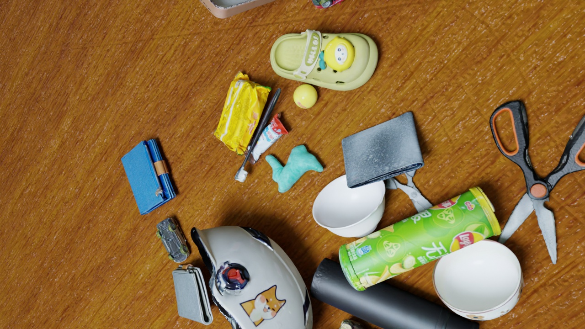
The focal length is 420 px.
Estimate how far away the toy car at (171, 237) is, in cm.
83.8
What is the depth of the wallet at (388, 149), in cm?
64.0
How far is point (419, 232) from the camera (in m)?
0.560
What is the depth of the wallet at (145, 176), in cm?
86.1
